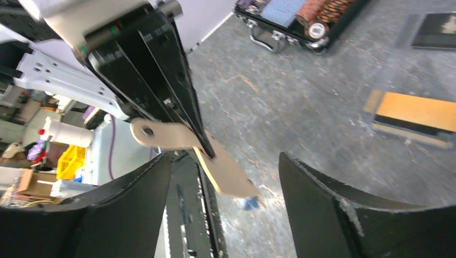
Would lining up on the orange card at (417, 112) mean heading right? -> Yes.
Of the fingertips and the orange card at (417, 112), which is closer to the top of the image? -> The orange card at (417, 112).
